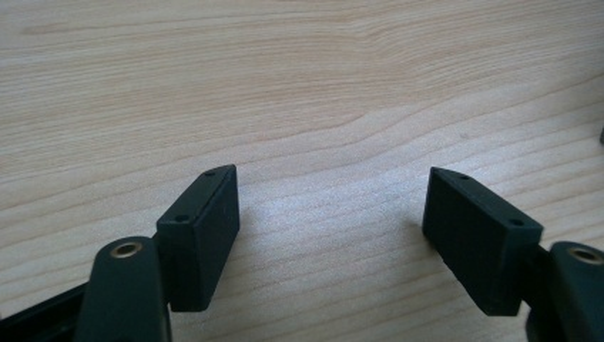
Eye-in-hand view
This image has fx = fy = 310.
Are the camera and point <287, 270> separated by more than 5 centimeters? Yes
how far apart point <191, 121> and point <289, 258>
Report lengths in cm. About 7.2 centimeters.
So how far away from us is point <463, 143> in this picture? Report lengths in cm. I'd say 12.7 centimeters.
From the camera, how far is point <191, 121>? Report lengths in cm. Approximately 13.1 centimeters.
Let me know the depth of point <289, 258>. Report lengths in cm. I'd say 10.4 centimeters.
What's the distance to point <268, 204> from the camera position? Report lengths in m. The depth is 0.114 meters.
